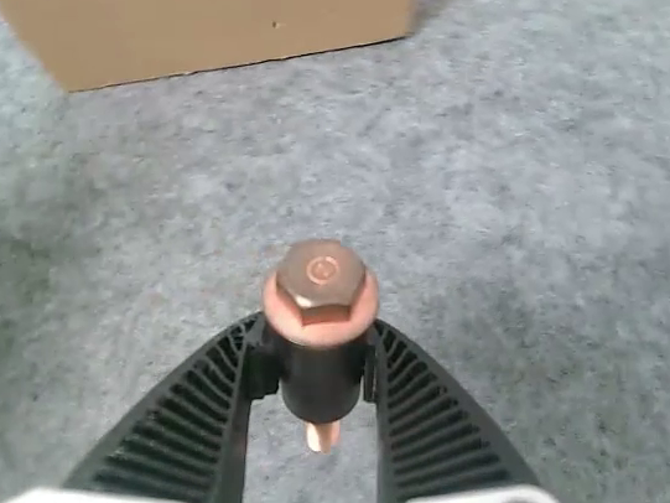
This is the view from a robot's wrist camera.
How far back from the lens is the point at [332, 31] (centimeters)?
27.8

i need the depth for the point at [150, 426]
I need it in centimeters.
9.3

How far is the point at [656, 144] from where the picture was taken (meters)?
0.258

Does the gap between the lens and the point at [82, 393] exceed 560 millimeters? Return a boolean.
false

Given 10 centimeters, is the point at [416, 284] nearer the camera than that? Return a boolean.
false

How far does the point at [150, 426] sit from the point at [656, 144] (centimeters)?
25.5

